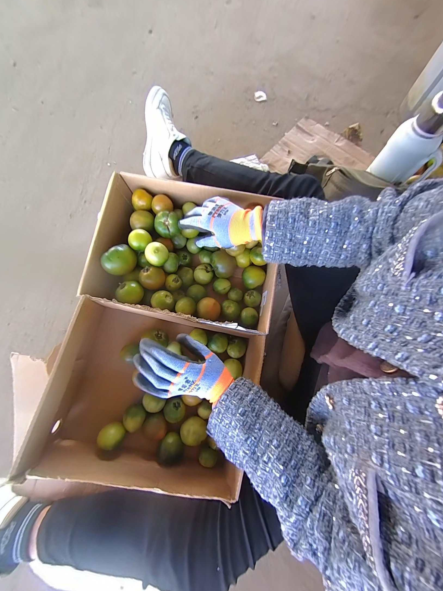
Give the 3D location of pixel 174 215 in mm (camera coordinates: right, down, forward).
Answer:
(-98, -165, 426)

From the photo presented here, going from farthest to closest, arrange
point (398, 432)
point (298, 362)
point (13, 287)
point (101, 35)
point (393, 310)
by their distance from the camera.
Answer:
point (101, 35) > point (13, 287) > point (298, 362) > point (393, 310) > point (398, 432)

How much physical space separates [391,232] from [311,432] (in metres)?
0.314

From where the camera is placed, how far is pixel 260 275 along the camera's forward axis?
444mm

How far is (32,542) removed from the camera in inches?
13.14

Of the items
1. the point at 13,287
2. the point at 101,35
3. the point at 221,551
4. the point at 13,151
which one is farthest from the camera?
the point at 101,35

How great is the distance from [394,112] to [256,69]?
20.51 inches

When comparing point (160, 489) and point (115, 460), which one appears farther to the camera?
point (115, 460)

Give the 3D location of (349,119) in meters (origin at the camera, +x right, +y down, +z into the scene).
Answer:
(0.448, -0.610, 0.724)

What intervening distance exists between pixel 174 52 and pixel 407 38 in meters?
0.919

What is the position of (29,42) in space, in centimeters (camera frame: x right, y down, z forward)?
(-79.5, -103.9, 88.1)

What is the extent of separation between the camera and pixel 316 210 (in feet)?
1.030

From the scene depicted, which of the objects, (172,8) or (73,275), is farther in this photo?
(172,8)

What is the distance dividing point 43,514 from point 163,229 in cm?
58.4

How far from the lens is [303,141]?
0.709 m

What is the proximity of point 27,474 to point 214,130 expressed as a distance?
0.985 metres

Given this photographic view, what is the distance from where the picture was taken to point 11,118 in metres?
0.781

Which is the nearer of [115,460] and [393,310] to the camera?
[393,310]

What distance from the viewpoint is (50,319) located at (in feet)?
1.888

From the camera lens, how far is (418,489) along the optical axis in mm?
130

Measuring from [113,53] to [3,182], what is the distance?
0.678 m

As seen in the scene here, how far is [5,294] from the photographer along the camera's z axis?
0.595 m

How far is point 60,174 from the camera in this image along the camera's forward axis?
72.1cm
